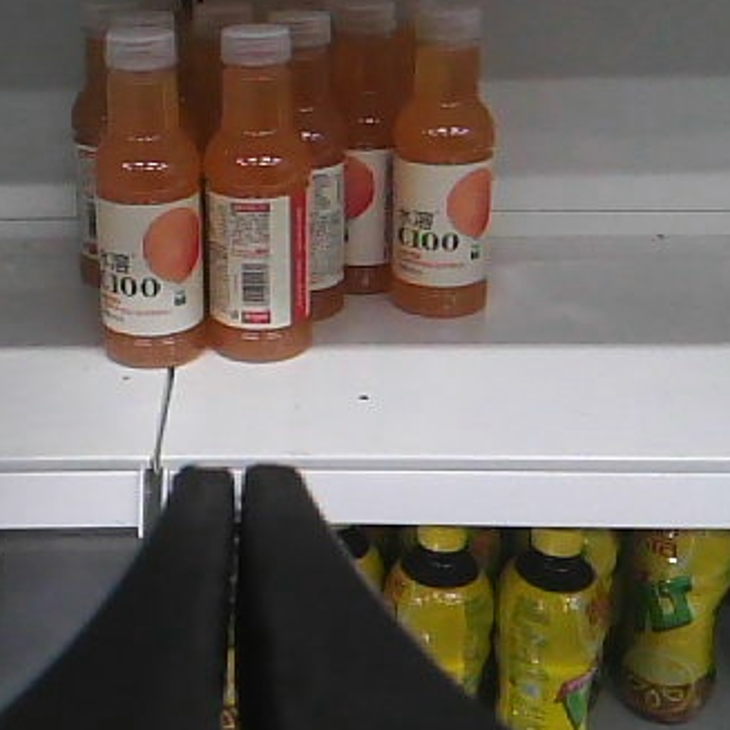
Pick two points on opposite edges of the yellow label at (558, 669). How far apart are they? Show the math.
Actual size: about 5.8 cm
Opposite edges: (497, 664), (595, 672)
Size in pixels = sqrt((595 - 497)^2 + (672 - 664)^2) = 98 px
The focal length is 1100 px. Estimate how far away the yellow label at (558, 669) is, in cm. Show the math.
Distance = focal length * actual size / size in pixels = 1100 * 5.8 / 98 = 65.1 cm
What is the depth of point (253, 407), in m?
0.617
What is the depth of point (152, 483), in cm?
56.6
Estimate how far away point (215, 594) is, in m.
0.089
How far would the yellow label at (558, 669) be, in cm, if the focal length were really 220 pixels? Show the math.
Distance = focal length * actual size / size in pixels = 220 * 5.8 / 98 = 13.0 cm
